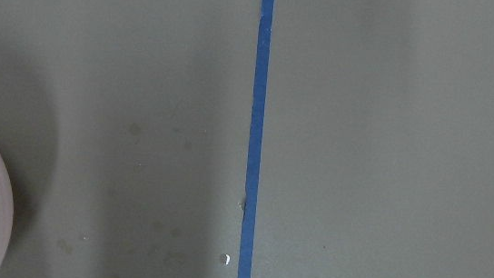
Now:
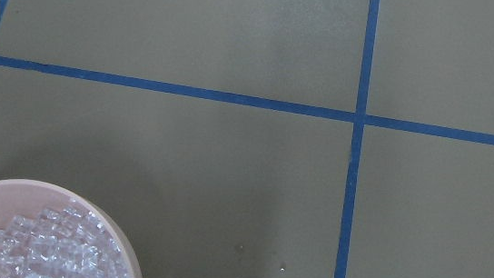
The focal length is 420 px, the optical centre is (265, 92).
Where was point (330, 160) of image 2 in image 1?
[237, 17]
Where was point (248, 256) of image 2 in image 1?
[147, 137]
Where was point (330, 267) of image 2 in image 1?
[243, 140]
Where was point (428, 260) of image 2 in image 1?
[356, 122]
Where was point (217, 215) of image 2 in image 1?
[105, 94]
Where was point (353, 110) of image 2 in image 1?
out of view
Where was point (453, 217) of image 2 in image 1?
[386, 71]
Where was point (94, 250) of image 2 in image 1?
out of view
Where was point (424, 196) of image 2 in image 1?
[352, 50]
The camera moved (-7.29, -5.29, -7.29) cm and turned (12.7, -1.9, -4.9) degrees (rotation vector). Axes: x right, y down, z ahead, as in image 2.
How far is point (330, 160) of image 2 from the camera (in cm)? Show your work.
Same point in image 1: (237, 17)
Lens distortion: small
Corrected for the turn = (237, 17) rotated by (-12.7, 1.9, 4.9) degrees = (254, 109)
Shift in x = 254 - 330 = -76 px
Pixels from centre = 254 - 265 = -11 px
Depth = (focal length × move right - pixels from centre × move ahead) / shift = (420 × (-7.29) - (-11) × (-7.29)) / (-76) = (-3061.8 - 80.19) / (-76) = -3141.99 / (-76) = 41.3 cm
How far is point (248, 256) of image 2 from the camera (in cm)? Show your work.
Same point in image 1: (147, 137)
Lens distortion: small
Corrected for the turn = (147, 137) rotated by (-12.7, 1.9, 4.9) degrees = (149, 224)
Shift in x = 149 - 248 = -99 px
Pixels from centre = 149 - 265 = -116 px
Depth = (focal length × move right - pixels from centre × move ahead) / shift = (420 × (-7.29) - (-116) × (-7.29)) / (-99) = (-3061.8 - 845.64) / (-99) = -3907.44 / (-99) = 39.5 cm
